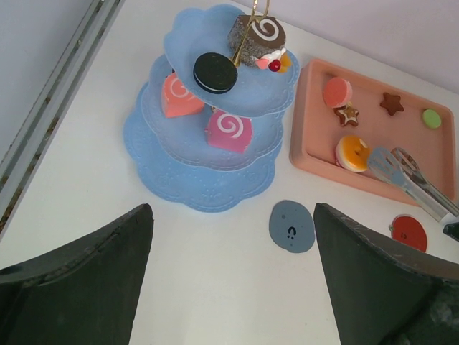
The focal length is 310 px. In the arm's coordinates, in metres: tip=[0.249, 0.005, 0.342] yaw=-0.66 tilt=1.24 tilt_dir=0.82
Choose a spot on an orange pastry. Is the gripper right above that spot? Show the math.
Orange pastry: at (352, 151)
Going straight down, the gripper lands at: (178, 262)
Gap right in the image ≈ 0.285 m
Gap up in the image ≈ 0.186 m
Image right, in the arm's axes = (cos(yaw), sin(yaw)) = (cos(-0.66), sin(-0.66)) = (0.790, -0.613)
Image up, in the arm's axes = (-sin(yaw), cos(yaw)) = (0.613, 0.790)
Move = gap right × image right + gap up × image up = 0.285 × (0.790, -0.613) + 0.186 × (0.613, 0.790) = (0.339, -0.028) m
Goal = tip + move = (0.249, 0.005) + (0.339, -0.028) = (0.588, -0.023) m
Distance to move = √(0.339² + (-0.028)²) = 0.340 m
Lined up (within 0.02 m)? 0.340 ≥ 0.02, so no
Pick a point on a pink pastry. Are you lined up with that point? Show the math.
Pink pastry: at (229, 127)
Going straight down, the gripper lands at: (178, 262)
Gap right in the image ≈ 0.045 m
Gap up in the image ≈ 0.156 m
Image right, in the arm's axes = (cos(yaw), sin(yaw)) = (cos(-0.66), sin(-0.66)) = (0.790, -0.613)
Image up, in the arm's axes = (-sin(yaw), cos(yaw)) = (0.613, 0.790)
Move = gap right × image right + gap up × image up = 0.045 × (0.790, -0.613) + 0.156 × (0.613, 0.790) = (0.131, 0.096) m
Goal = tip + move = (0.249, 0.005) + (0.131, 0.096) = (0.380, 0.101) m
Distance to move = √(0.131² + 0.096²) = 0.162 m
Lined up (within 0.02 m)? 0.162 ≥ 0.02, so no
